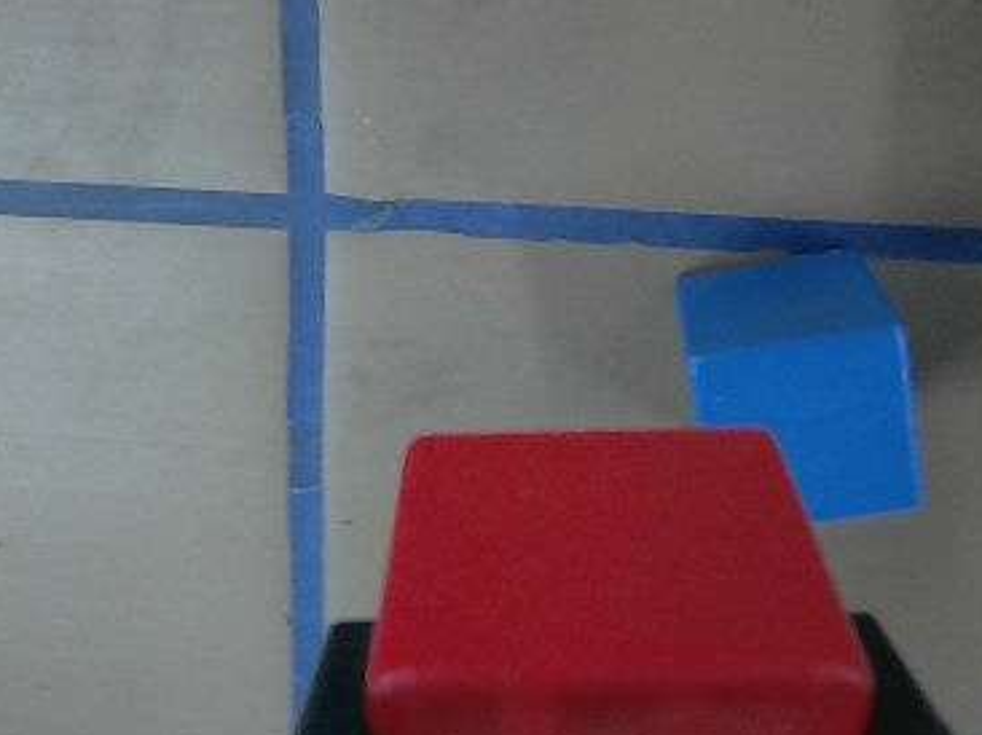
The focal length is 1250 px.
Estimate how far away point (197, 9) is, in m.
0.313
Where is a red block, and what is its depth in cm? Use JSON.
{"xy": [618, 685], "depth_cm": 12.3}
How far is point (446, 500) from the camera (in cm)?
15.2
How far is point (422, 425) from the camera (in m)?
0.350
